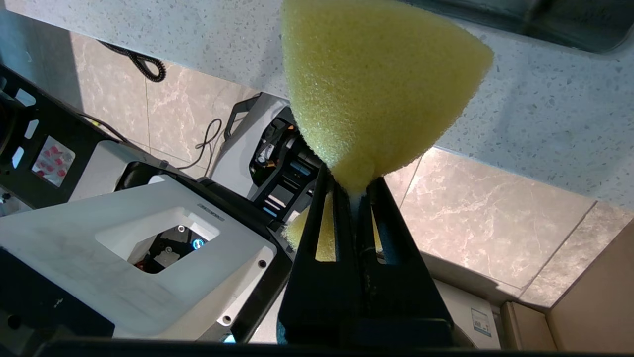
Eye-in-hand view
**Figure out the depth difference between the surface at column 123, row 54 and the closer surface at column 88, row 167
No need to be exact.**
The surface at column 123, row 54 is 938 millimetres farther back.

**Tell me the distance between the camera and the surface at column 412, row 214. No need to be exact.**
1282 millimetres.

**Work out how far the surface at column 143, row 14 is from the surface at column 412, row 214. No need to be exact.**
They're about 1154 millimetres apart.

**How far away from the viewer does the surface at column 143, row 14 sit? No need to be exact.**
318 millimetres or so.

